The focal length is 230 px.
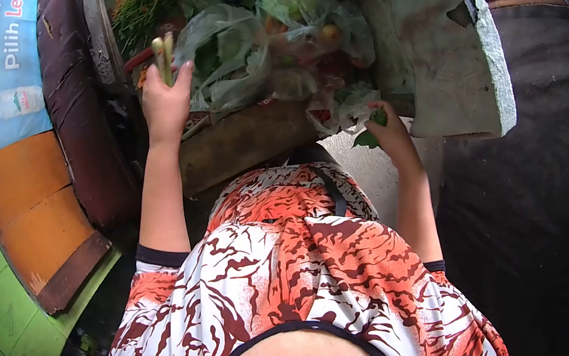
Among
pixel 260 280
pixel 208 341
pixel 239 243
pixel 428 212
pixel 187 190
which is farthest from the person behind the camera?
pixel 187 190

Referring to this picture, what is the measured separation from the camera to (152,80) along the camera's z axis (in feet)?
0.881

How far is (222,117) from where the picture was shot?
60.0 cm

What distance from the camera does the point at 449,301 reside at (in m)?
0.157

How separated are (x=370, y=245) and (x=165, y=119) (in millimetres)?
290

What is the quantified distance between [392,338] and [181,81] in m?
0.390

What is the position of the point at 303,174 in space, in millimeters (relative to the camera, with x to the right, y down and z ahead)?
(34, -6, 408)

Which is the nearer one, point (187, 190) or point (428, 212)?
point (428, 212)

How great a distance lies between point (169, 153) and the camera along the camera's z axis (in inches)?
11.27

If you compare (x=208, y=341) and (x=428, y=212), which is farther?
(x=428, y=212)

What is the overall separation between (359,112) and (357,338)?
44.4 centimetres

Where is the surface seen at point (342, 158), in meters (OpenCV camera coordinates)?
(0.355, -0.119, 1.383)

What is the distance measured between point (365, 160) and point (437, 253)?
3.621ft

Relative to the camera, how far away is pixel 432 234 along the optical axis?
0.347 meters

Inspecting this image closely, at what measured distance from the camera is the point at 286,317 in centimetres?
15.8

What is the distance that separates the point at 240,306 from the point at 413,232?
1.061ft

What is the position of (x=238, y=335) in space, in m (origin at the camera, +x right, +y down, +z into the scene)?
(-0.035, 0.119, 0.141)

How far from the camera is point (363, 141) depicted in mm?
450

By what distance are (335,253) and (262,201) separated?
0.155 metres

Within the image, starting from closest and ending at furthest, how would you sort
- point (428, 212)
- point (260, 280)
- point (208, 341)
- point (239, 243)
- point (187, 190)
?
point (208, 341) → point (260, 280) → point (239, 243) → point (428, 212) → point (187, 190)

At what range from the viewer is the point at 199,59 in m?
0.503

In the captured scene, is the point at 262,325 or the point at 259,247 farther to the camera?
the point at 259,247

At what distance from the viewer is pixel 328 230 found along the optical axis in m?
0.227
